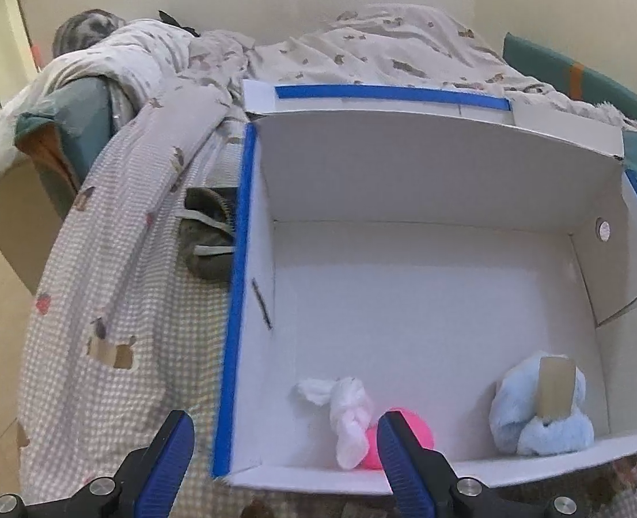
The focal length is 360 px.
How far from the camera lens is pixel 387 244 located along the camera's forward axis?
12.62 inches

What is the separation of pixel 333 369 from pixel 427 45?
1221mm

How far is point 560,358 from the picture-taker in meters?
0.196

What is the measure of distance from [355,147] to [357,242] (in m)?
0.093

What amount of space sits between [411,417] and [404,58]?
1.109 metres

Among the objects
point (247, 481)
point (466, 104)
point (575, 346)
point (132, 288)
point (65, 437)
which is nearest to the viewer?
point (247, 481)

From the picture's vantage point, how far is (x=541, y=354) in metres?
0.233

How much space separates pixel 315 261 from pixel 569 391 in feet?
0.760

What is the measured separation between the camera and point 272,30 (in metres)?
1.304

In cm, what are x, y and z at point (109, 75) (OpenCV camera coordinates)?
(-34.1, -33.8, 47.8)

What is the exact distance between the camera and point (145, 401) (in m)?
0.244

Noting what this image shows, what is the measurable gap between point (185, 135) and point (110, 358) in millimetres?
377

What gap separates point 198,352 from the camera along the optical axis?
289mm

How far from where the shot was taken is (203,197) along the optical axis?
0.388 metres

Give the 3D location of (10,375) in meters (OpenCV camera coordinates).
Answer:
(-1.009, 0.332, 0.790)

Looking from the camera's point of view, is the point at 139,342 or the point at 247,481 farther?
the point at 139,342

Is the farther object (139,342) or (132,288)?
(132,288)

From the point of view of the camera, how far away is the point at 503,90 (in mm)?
747

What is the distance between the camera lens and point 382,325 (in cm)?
27.9

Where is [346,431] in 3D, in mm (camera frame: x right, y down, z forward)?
(19, 104, 198)

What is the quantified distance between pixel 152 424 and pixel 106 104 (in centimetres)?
52.7

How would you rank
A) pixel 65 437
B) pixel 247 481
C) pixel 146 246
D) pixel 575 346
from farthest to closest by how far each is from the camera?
1. pixel 146 246
2. pixel 575 346
3. pixel 65 437
4. pixel 247 481

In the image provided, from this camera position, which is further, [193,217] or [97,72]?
[97,72]
